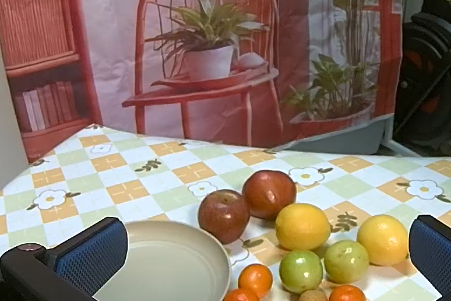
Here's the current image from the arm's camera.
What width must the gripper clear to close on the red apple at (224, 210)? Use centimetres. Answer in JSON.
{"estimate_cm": 5.9}

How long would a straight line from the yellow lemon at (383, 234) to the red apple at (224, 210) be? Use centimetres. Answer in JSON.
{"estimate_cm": 17.8}

